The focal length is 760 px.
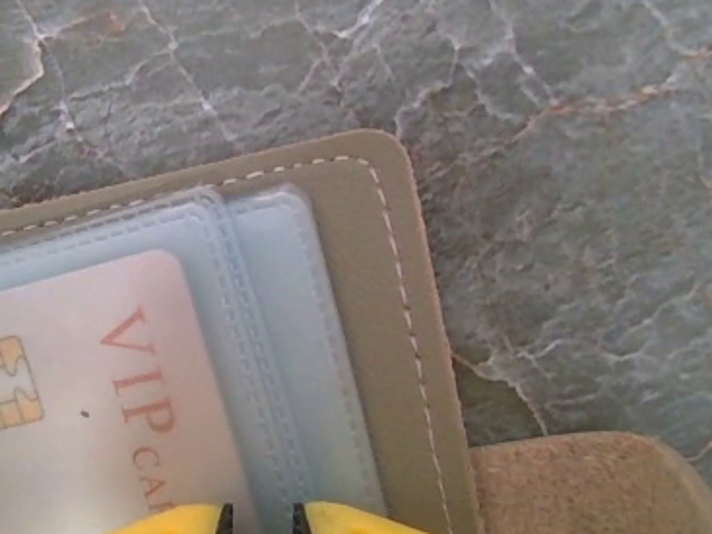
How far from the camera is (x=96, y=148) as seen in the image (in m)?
0.094

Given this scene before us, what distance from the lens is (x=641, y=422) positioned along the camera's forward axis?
0.307 feet

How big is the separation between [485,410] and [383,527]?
21mm

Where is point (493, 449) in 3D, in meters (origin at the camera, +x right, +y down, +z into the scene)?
(0.016, 0.022, 0.095)

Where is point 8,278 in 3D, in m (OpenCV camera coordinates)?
(-0.043, 0.001, 0.090)

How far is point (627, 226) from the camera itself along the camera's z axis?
0.090m

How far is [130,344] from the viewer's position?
3.50 inches

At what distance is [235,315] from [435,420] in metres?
0.027

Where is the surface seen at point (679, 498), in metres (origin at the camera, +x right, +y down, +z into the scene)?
(0.037, 0.026, 0.092)

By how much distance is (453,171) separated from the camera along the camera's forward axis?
0.091 meters

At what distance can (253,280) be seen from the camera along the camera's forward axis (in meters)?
0.089

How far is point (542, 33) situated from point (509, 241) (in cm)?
2.4

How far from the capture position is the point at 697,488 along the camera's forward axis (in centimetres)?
9.2

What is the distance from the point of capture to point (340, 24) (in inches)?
3.50

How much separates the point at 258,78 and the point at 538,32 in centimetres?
3.2

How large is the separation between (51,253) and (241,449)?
34 millimetres

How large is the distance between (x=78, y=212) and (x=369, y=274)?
0.125 feet

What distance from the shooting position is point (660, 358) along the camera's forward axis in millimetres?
92
